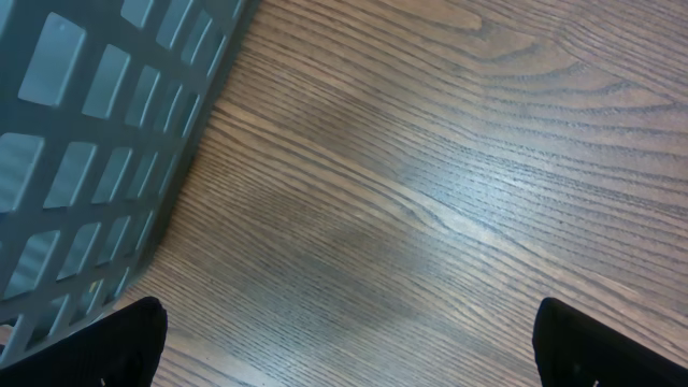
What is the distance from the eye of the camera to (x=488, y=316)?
233mm

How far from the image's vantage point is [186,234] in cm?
25.0

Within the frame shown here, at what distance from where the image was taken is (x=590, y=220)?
227mm

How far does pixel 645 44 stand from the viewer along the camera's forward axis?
223 mm

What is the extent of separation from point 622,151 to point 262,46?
9.86 inches

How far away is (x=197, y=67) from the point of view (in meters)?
0.182

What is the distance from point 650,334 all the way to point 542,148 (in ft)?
0.457

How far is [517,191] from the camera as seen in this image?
23.0cm

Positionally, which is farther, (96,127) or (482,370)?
(482,370)

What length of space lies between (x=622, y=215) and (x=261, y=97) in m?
0.253

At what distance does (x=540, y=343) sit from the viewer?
92mm

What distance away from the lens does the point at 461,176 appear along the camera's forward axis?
23.3 cm

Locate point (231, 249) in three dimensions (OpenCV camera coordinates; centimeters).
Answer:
(-8.1, 3.9, 24.8)

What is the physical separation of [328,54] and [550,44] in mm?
148

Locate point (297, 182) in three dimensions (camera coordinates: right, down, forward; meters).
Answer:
(-0.033, -0.009, 0.243)

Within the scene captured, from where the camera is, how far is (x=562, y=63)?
0.746 ft

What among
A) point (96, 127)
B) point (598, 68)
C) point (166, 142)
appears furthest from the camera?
point (598, 68)

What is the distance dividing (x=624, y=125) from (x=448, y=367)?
0.197 meters

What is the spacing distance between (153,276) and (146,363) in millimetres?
189

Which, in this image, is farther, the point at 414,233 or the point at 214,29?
the point at 414,233

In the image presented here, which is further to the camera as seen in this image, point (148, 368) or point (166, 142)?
point (166, 142)

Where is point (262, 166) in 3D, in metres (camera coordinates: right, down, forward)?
(-0.058, -0.020, 0.245)

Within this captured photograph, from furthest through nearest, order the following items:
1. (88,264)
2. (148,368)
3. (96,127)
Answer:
(88,264) → (96,127) → (148,368)
